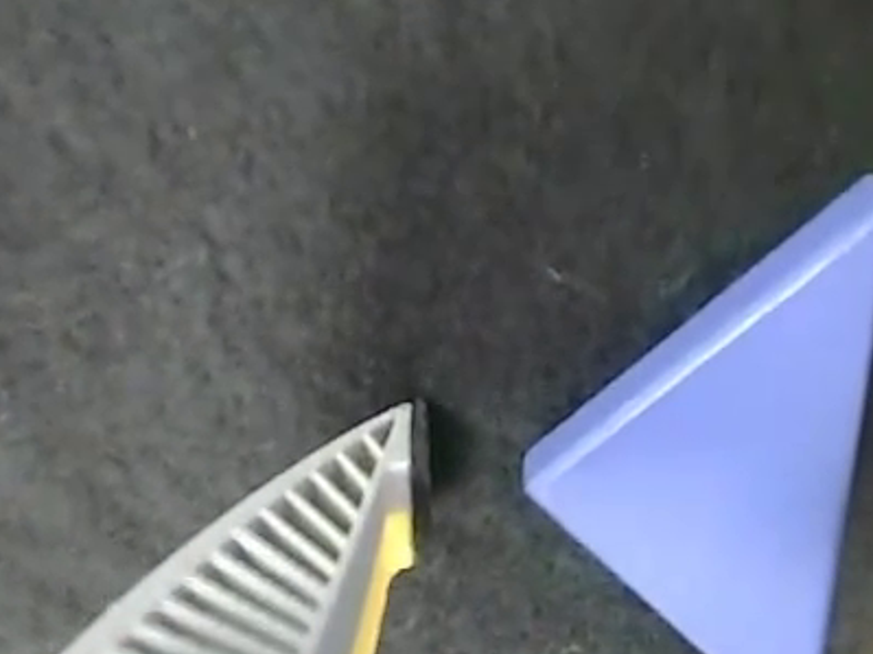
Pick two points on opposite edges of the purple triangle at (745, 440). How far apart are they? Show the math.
Physical size ~ 3.0 cm
Opposite edges: (574, 412), (854, 458)
Size in pixels = sqrt((854 - 574)**2 + (458 - 412)**2) = 284 px
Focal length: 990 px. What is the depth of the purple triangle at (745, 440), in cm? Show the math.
Distance = focal length * physical size / size in pixels = 990 * 3.0 / 284 = 10.5 cm
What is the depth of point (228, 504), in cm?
11.2
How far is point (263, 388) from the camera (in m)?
0.11
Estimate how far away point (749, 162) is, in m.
0.10
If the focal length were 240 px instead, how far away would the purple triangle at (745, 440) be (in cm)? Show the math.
Distance = focal length * physical size / size in pixels = 240 * 3.0 / 284 = 2.5 cm
